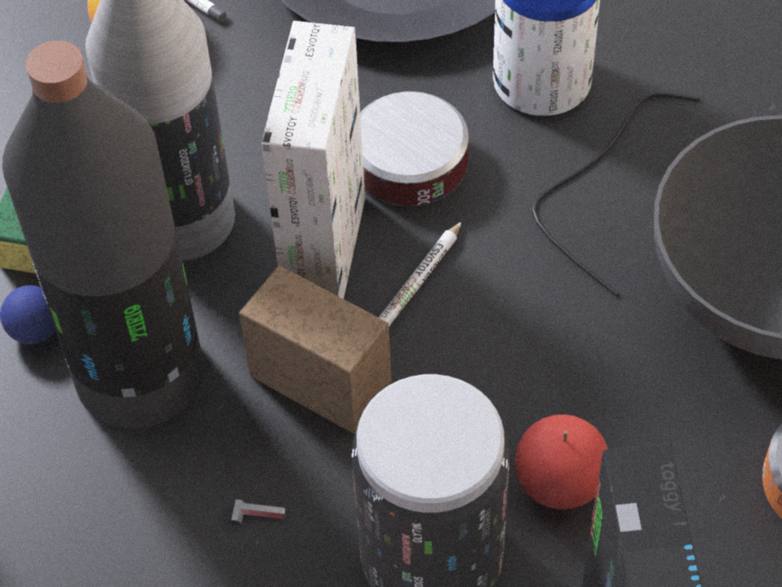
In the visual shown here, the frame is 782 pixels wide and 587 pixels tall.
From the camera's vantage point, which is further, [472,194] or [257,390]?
[472,194]

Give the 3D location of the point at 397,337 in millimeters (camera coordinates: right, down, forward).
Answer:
(5, 30, 1183)

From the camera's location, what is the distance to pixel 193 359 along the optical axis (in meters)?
1.134

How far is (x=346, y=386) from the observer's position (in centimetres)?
109.3

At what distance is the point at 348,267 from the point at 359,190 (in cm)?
5.6

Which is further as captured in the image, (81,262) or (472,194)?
(472,194)

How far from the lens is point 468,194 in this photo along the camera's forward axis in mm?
1251

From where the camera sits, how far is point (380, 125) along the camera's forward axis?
1.244 m

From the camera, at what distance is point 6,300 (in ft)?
3.827

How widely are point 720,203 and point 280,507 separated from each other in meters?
0.378

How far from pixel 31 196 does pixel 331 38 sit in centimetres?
24.1

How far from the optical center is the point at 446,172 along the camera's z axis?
1.224 metres

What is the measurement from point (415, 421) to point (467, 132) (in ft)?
1.102

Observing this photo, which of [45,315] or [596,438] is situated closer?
[596,438]

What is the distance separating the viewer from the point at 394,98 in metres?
1.258

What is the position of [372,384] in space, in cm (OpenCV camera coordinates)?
(-1.2, 5.9, 112.4)

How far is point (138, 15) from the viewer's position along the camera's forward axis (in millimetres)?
1046
